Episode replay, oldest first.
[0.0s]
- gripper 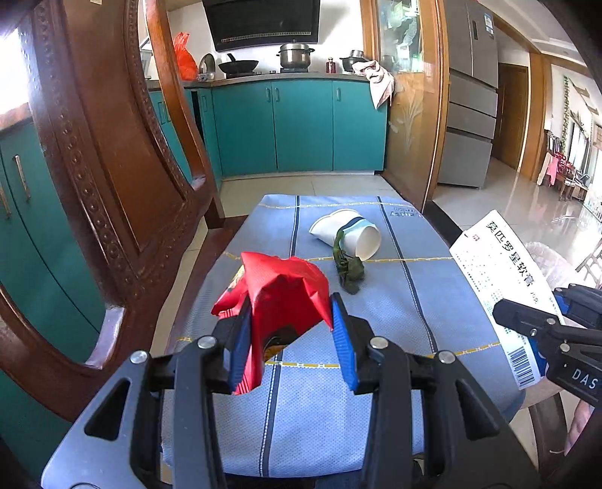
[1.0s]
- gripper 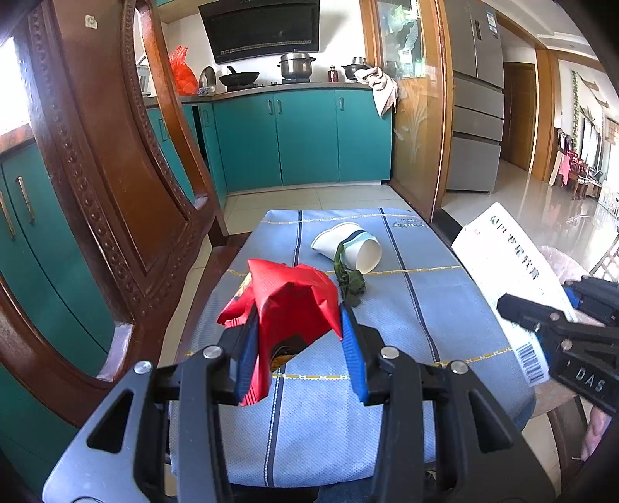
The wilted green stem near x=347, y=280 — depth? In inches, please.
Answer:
11.8
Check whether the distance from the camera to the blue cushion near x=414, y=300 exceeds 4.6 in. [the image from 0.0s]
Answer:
yep
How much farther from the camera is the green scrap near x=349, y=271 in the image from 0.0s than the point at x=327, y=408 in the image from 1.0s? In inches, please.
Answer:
3.5
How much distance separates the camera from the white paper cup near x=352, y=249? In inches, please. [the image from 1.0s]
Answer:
12.2
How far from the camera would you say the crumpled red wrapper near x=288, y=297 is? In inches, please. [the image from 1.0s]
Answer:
4.2
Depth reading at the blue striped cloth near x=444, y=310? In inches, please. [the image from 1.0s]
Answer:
10.0
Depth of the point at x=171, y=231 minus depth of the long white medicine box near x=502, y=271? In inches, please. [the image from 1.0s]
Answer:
5.5
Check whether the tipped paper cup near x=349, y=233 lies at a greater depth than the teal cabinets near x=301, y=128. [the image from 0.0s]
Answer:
nope
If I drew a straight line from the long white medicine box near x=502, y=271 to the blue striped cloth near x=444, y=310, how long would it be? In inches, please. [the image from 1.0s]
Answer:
6.2
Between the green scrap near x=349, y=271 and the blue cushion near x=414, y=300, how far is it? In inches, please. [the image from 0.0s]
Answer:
3.6
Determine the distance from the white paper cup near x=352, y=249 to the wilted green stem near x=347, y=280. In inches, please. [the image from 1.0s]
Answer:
1.7
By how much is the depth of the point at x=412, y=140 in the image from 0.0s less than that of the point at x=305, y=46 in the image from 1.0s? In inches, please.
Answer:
9.8
